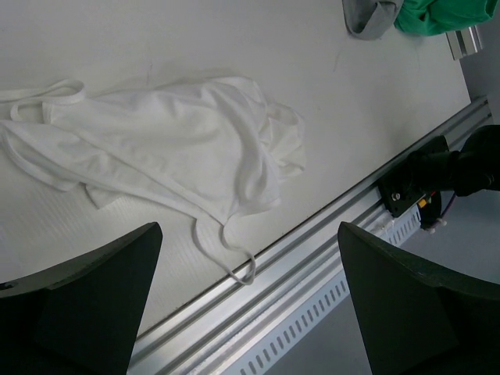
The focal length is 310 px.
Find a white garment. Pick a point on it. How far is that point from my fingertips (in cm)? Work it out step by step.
Where the fingertips would meet: at (248, 227), depth ~ 14.9 cm
White garment: at (204, 148), depth ~ 31.0 cm
Forward = object depth - fingertip depth = 31.0 - 14.9 = 16.1 cm
Right of the fingertips ~ -4.6 cm
Down from the fingertips ~ -6.1 cm
Distance = sqrt(forward**2 + right**2 + down**2) = sqrt(16.1**2 + (-4.6)**2 + (-6.1)**2) = 17.8 cm
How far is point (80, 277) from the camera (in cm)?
8.2
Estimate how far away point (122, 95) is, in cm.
29.9
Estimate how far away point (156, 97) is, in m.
0.302
